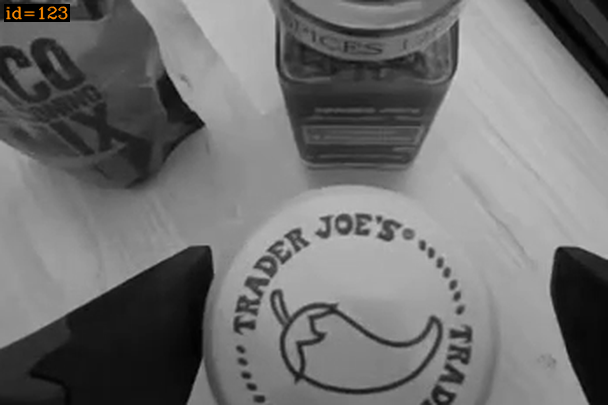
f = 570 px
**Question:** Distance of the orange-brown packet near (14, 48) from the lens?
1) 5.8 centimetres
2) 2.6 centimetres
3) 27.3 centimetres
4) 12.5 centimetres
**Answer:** 4

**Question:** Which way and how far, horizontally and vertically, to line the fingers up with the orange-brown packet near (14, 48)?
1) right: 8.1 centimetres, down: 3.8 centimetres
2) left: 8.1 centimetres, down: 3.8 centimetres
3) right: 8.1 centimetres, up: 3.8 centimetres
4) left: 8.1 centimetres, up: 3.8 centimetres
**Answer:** 4

